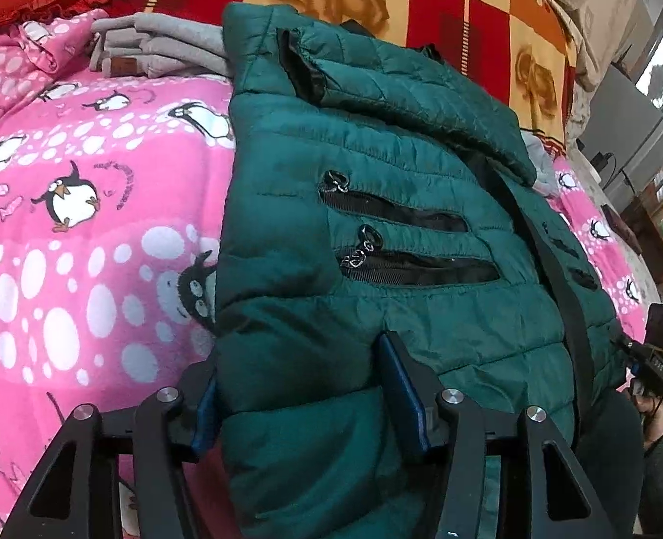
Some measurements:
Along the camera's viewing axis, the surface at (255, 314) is 10.1 cm out.
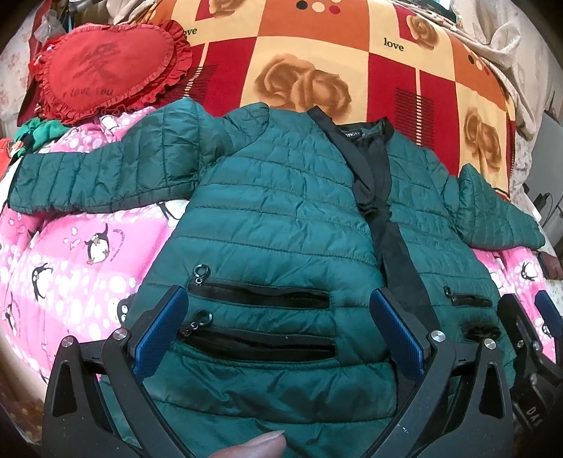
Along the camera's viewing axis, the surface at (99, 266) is 17.2 cm out.
